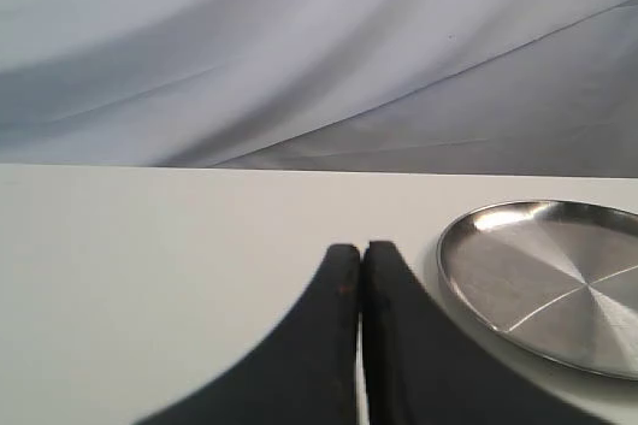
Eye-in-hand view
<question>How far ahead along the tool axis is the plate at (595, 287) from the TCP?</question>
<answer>about 30.0 cm</answer>
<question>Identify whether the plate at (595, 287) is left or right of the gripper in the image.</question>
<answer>right</answer>
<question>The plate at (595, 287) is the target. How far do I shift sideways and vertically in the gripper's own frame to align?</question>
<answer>right: 18.5 cm, then down: 19.3 cm</answer>
